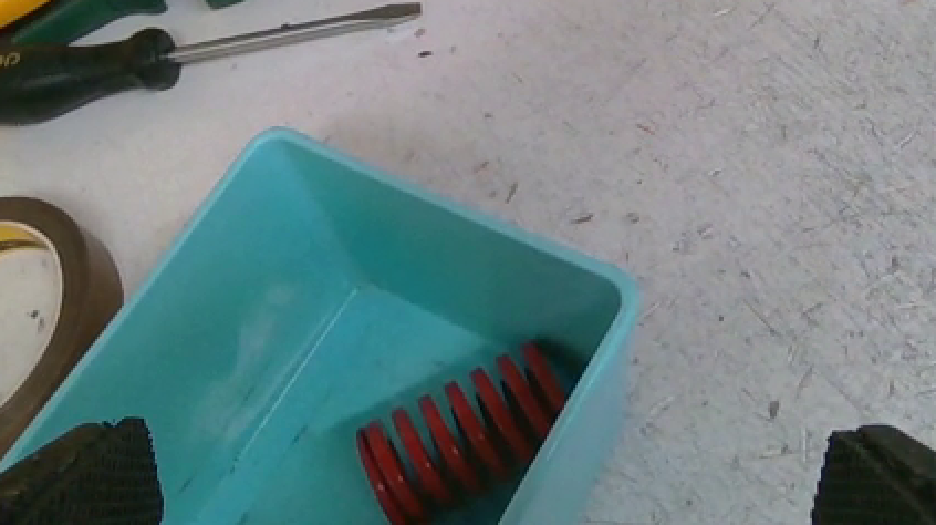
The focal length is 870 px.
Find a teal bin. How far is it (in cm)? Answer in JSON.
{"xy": [326, 293], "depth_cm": 26.2}
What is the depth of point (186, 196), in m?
0.309
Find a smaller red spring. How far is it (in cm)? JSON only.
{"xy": [492, 444], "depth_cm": 20.9}
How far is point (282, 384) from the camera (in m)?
0.254
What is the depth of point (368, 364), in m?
0.254
